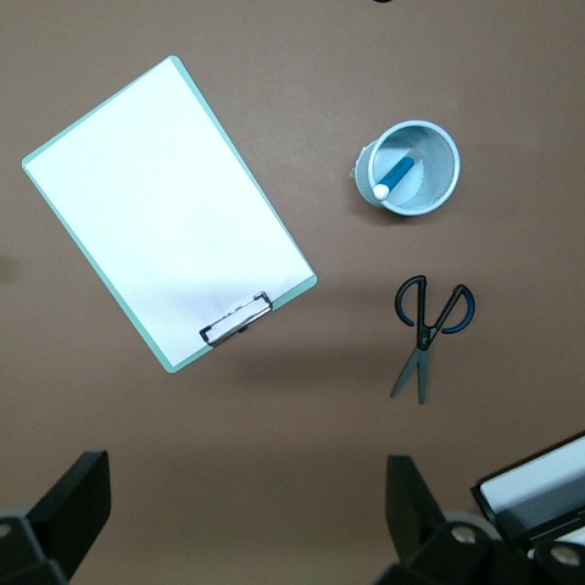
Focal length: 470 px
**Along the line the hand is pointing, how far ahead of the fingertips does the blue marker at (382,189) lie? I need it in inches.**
The blue marker at (382,189) is 11.6 in ahead.

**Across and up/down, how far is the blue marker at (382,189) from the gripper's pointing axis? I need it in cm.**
It's 10.7 cm right and 12.5 cm up in the gripper's frame.

